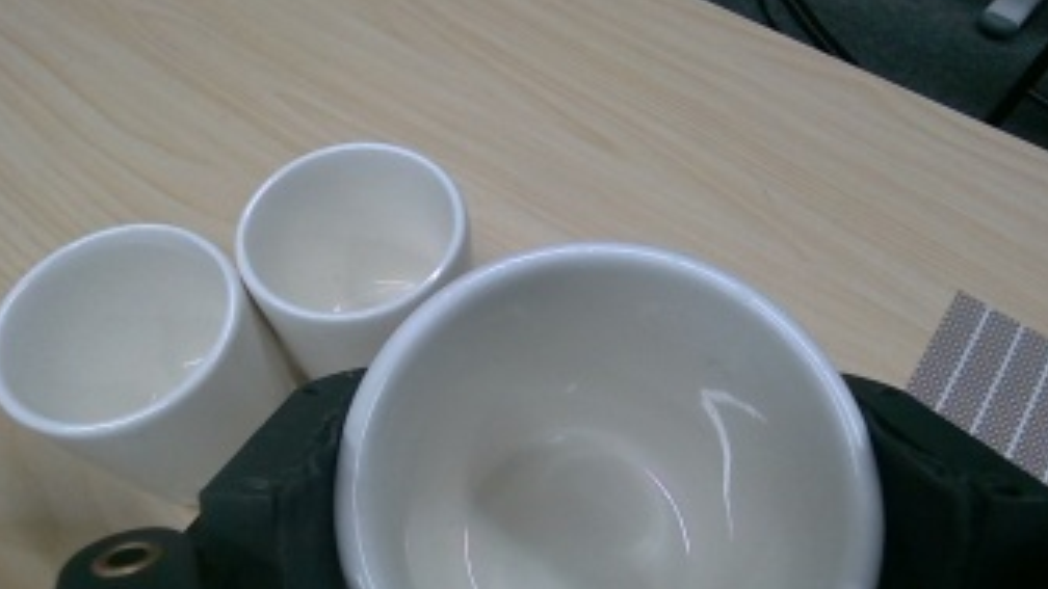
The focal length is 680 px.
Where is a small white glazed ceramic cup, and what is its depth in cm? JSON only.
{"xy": [354, 235], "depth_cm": 21.5}
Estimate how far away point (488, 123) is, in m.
0.297
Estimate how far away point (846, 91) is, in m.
0.309
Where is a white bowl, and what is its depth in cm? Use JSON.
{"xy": [609, 525], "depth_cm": 10.2}
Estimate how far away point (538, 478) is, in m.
0.106
